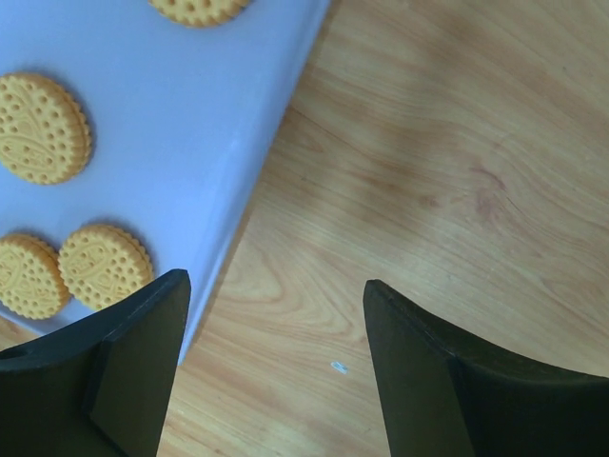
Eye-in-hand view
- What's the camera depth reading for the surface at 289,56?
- 150 mm
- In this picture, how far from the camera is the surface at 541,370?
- 72 mm
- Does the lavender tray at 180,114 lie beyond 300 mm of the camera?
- no
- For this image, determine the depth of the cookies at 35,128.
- 168 mm
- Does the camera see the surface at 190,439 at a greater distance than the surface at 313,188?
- yes
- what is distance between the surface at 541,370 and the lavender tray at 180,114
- 150 mm
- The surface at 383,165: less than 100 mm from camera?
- no
